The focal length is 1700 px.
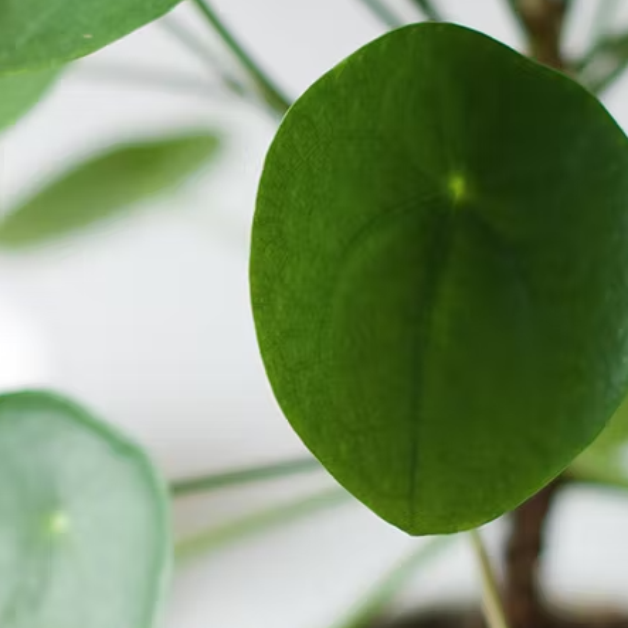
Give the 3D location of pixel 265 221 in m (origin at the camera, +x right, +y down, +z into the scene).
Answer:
(-0.01, -0.02, 0.32)

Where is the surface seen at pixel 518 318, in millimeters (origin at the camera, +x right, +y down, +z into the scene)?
(41, 1, 345)

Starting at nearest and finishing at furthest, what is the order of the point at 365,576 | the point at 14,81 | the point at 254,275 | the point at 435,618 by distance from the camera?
the point at 254,275 → the point at 14,81 → the point at 435,618 → the point at 365,576

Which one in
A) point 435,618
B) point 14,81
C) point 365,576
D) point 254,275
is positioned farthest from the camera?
point 365,576

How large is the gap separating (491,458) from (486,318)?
0.09 ft

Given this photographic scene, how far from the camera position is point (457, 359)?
1.11 feet

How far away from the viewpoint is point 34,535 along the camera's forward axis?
0.46m

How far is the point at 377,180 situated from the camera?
338 mm

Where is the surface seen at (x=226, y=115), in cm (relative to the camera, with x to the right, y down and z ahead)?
(-5, -12, 103)

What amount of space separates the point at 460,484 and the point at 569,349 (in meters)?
0.04

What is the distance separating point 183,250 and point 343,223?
2.54 feet

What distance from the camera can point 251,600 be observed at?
94 cm

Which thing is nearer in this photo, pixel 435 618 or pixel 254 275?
pixel 254 275

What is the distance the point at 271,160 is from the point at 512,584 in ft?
0.93

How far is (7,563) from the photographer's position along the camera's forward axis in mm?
456

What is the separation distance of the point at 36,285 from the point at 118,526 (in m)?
0.66

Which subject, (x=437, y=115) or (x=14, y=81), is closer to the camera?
(x=437, y=115)

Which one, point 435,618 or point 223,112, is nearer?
point 435,618

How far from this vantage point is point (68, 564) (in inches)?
17.8

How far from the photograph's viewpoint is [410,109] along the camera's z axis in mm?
342

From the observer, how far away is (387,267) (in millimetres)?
338

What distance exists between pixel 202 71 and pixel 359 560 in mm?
315

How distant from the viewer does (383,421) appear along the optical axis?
13.0 inches
